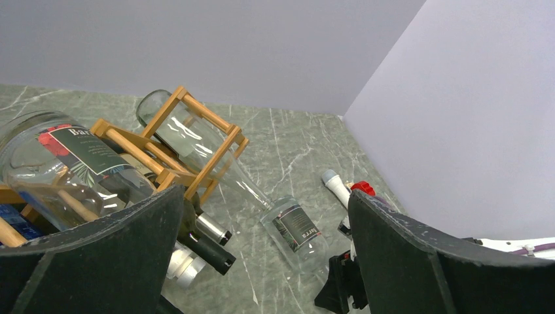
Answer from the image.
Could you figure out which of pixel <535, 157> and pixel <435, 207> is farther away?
Pixel <435, 207>
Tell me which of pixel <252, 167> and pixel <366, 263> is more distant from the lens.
Pixel <252, 167>
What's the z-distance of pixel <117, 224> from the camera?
3.6 inches
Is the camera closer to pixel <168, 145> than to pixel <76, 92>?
Yes
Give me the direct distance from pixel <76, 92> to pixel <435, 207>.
41.7 inches
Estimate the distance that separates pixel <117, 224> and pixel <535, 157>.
35.2 inches
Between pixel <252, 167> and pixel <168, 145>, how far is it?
11.7 inches
